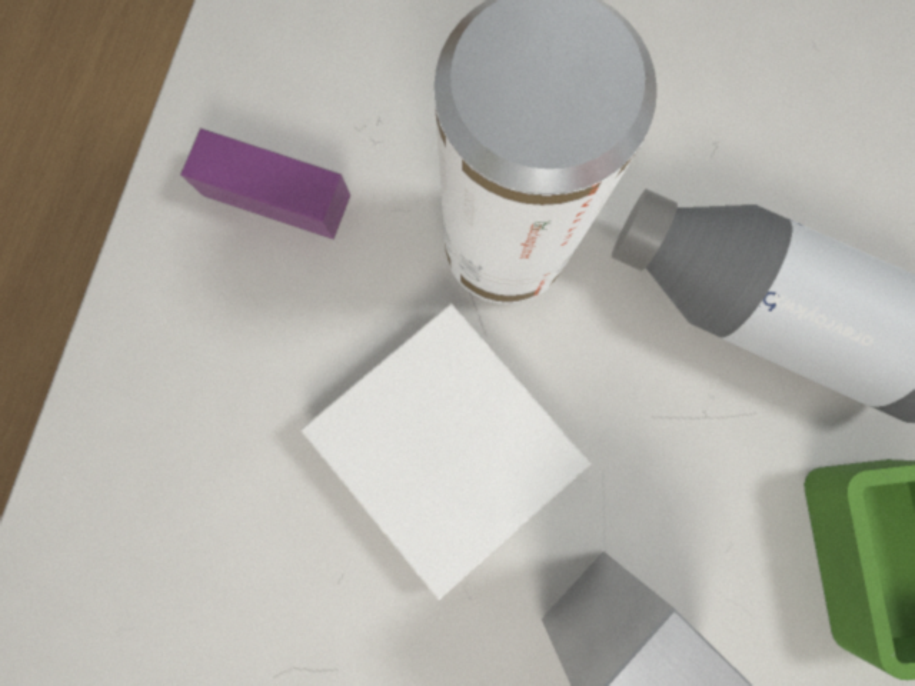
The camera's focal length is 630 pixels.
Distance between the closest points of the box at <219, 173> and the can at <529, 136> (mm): 46
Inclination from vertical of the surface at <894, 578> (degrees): 90
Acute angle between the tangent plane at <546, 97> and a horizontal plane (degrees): 0
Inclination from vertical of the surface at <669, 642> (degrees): 90
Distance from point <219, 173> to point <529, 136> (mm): 162
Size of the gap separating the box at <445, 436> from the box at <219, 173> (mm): 59
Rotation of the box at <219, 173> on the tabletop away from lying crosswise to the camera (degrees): 19
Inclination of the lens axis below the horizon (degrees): 82
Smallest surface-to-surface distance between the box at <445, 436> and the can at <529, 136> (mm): 11
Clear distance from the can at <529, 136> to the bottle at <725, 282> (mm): 16
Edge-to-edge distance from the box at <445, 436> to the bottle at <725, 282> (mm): 61
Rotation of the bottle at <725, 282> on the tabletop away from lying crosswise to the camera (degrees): 26
